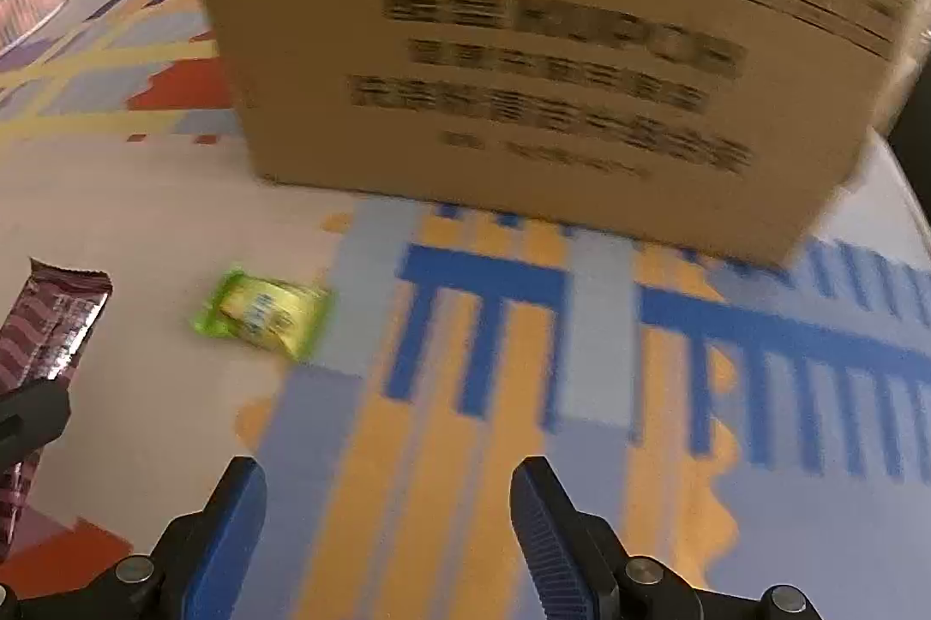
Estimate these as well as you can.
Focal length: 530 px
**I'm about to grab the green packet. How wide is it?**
About 0.023 m.

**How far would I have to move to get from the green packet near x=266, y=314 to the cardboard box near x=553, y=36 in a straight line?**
About 0.123 m.

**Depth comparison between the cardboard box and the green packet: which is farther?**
The green packet.

